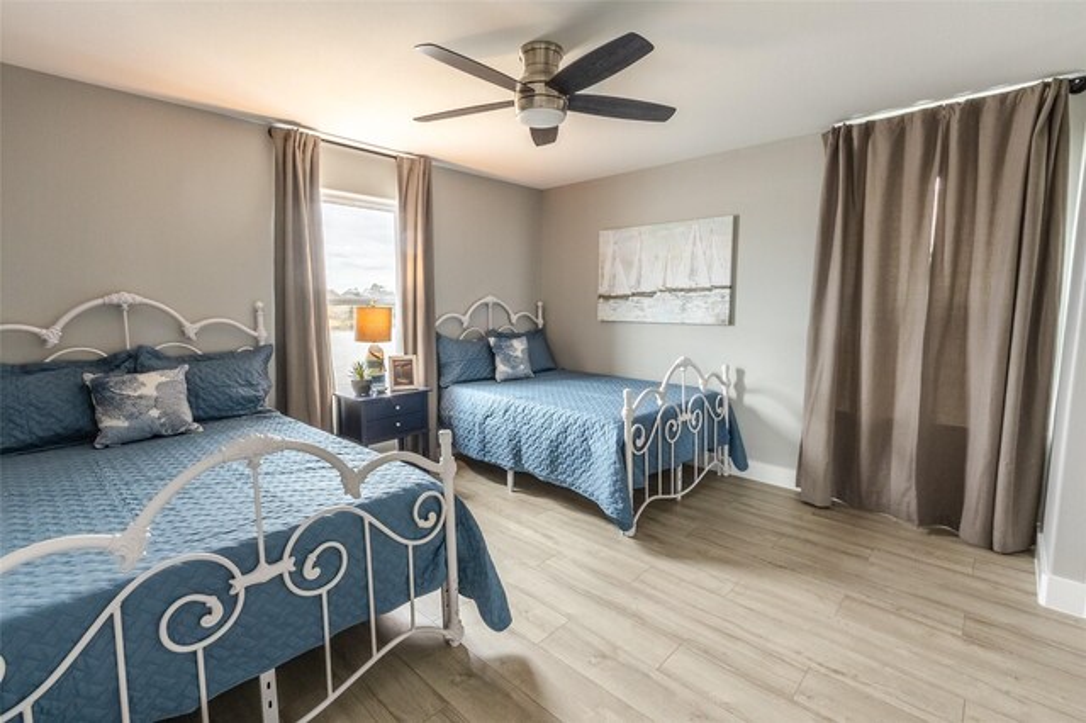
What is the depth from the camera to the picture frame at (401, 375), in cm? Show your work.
Opposite edges: (403, 354), (403, 390)
Physical size across the line of sight: about 25.3 cm
Size in the image = 390 - 354 = 36 px
Focal length: about 490 px
Depth = focal length * physical size / size in the image = 490 * 25.3 / 36 = 344.4 cm
